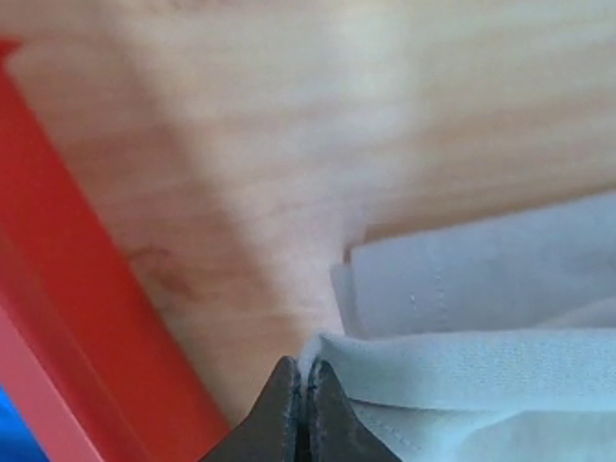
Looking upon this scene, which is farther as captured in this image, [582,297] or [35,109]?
[35,109]

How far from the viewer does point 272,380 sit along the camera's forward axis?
136mm

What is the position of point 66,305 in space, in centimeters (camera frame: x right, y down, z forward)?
(-5.9, 1.8, 17.4)

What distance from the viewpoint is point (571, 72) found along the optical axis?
0.177m

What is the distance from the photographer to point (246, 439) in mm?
102

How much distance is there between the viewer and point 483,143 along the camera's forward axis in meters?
0.185

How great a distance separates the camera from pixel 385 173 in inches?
7.62

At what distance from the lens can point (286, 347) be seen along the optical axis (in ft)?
0.695

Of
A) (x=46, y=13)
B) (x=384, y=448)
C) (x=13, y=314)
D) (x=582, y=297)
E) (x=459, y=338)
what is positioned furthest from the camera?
(x=46, y=13)

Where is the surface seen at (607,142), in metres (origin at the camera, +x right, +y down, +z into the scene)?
(0.074, -0.022, 0.178)

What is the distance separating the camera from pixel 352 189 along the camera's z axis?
0.197 metres

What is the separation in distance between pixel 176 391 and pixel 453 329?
80mm

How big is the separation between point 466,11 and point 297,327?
0.097 m

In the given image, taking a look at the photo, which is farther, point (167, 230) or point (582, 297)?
point (167, 230)

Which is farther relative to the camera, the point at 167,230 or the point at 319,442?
the point at 167,230

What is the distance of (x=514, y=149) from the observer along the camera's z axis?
184 mm

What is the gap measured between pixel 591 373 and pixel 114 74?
0.504ft

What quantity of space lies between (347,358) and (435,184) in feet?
0.187

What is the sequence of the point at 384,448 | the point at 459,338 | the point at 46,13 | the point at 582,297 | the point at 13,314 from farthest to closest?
the point at 46,13
the point at 582,297
the point at 459,338
the point at 13,314
the point at 384,448

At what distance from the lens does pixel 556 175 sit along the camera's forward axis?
0.598ft

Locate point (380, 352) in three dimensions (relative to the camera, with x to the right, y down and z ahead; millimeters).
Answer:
(16, 28, 162)

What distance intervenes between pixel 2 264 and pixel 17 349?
17 millimetres

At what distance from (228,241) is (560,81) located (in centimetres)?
9.9
